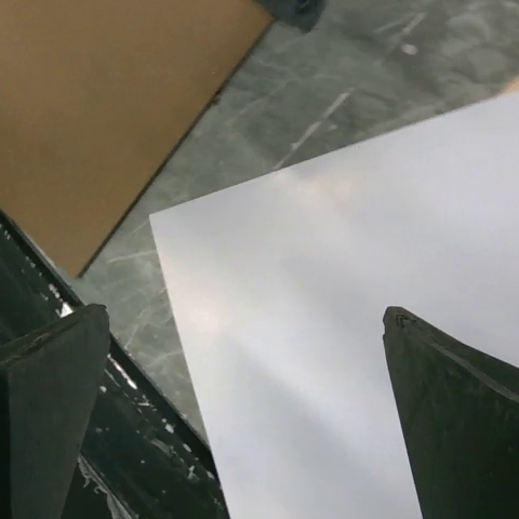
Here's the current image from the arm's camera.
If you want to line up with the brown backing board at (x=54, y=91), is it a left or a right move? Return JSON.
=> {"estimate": "left"}
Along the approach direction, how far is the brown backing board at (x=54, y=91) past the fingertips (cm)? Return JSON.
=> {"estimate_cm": 21.2}
